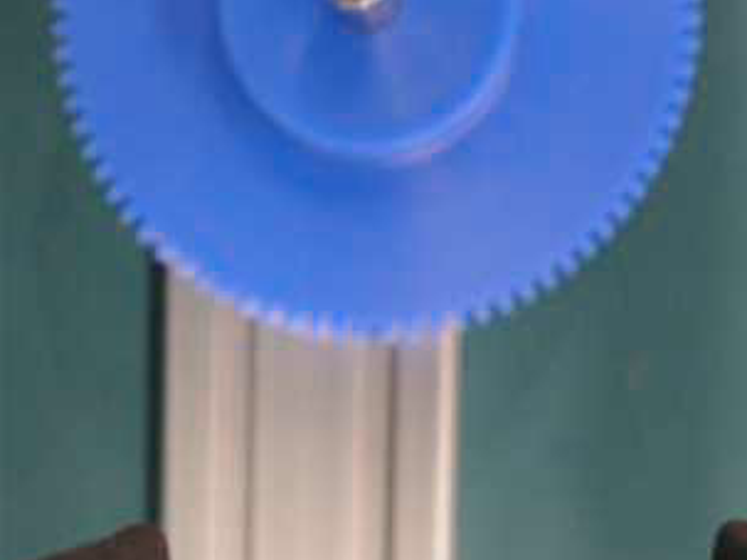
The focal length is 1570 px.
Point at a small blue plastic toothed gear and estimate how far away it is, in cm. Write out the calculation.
Pixel: (371, 124)
Endpoints: (77, 127), (676, 127)
Span in pixels = 676 - 77 = 599 px
True span ~ 11.2 cm
Distance from the camera = focal length * true span / span in pixels = 1570 * 11.2 / 599 = 29.4 cm
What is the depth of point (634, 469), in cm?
34.1
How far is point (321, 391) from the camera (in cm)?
33.6
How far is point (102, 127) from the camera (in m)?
0.29
